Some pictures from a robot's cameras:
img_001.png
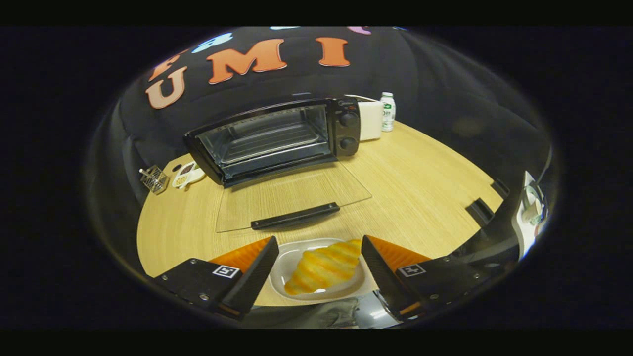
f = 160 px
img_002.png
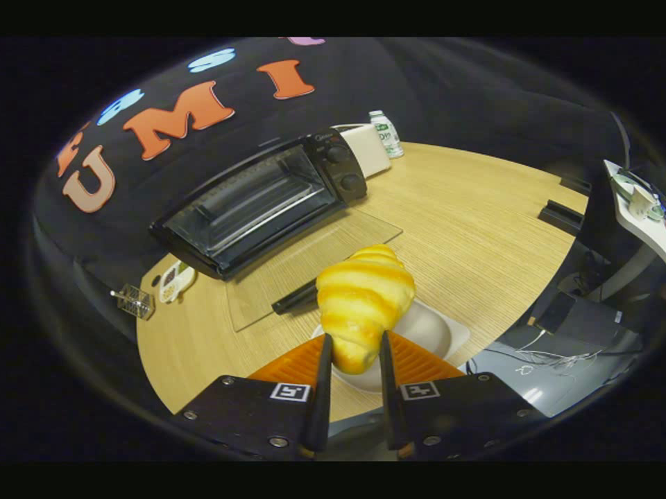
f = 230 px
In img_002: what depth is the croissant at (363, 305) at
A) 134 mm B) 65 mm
A)
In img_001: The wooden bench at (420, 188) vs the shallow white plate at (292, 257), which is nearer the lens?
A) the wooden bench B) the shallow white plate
B)
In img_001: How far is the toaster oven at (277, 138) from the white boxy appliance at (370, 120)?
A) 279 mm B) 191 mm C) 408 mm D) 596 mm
A)
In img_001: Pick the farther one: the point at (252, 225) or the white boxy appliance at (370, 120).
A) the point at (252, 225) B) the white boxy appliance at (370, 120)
B)
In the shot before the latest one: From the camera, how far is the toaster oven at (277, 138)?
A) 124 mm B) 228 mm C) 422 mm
C)
